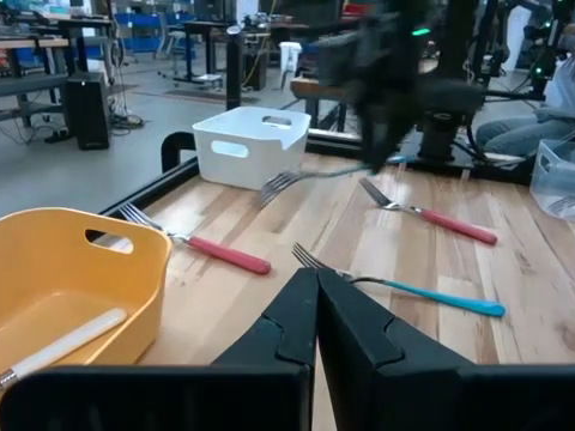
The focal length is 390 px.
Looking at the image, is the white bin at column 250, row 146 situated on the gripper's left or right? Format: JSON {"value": "left"}
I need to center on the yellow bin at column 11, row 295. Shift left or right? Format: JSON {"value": "left"}
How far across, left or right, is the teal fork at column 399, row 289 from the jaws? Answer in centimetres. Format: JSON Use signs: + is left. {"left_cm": -10.0}
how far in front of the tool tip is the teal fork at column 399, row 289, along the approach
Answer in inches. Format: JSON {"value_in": 9.0}
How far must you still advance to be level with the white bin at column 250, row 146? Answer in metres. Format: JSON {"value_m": 0.441}
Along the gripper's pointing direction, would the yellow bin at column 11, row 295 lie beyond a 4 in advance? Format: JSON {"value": true}
